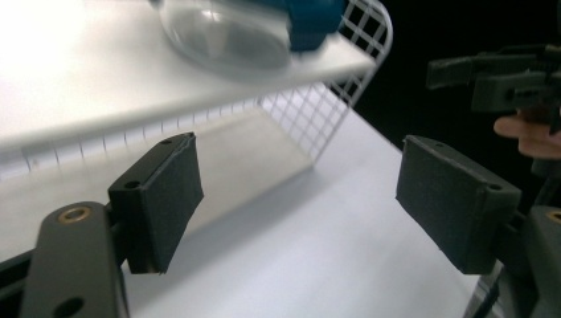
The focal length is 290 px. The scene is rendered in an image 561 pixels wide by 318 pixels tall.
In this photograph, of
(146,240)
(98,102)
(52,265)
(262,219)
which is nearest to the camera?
(52,265)

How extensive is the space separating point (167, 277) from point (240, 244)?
0.290 ft

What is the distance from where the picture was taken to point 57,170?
1.057ft

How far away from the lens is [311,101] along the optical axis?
1.989ft

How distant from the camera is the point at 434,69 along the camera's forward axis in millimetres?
267

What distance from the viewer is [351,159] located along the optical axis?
0.529m

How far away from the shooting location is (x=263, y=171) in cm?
42.1

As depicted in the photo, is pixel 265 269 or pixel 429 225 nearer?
pixel 429 225

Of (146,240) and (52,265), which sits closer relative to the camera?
(52,265)

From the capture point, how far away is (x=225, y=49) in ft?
0.779

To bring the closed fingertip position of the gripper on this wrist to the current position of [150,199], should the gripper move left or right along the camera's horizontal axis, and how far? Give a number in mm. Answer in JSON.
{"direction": "left", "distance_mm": 38}

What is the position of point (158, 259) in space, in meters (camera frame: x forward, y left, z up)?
(0.078, 0.033, -0.027)

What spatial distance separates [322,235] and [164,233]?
340mm

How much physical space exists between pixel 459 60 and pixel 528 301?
0.855 ft

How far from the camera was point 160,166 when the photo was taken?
0.270ft

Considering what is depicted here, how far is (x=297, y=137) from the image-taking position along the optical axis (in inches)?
20.35

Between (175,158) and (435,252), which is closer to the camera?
(175,158)

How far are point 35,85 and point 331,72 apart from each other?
23.5 cm

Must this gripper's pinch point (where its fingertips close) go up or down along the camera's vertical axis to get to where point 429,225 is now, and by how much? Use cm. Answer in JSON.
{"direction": "down", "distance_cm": 2.7}

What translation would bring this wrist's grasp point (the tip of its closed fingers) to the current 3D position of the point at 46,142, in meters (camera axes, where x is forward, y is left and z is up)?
(0.033, 0.120, 0.004)

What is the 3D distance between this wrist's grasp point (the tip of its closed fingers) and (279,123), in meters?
0.418

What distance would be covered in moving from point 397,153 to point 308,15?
47.5 centimetres

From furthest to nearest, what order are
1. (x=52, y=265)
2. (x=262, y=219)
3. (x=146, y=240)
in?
(x=262, y=219), (x=146, y=240), (x=52, y=265)

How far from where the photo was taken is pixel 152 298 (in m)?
0.280

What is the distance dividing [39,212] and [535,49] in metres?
0.497

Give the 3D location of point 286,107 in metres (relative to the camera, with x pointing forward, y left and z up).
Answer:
(0.551, -0.011, 0.098)

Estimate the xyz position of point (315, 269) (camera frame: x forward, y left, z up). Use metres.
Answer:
(0.359, -0.044, -0.138)
